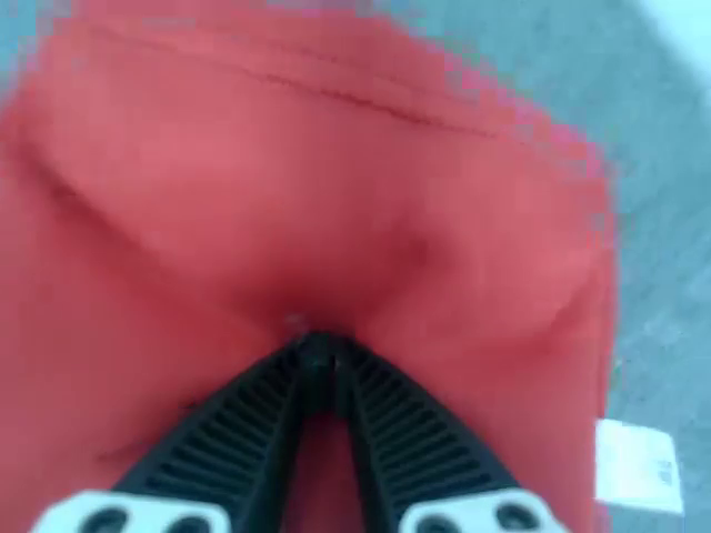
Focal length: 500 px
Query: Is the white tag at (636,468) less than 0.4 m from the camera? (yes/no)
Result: yes
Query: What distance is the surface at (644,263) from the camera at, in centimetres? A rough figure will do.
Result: about 24 cm
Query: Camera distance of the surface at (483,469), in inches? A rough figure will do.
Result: about 3 in
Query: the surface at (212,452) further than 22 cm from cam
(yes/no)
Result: no
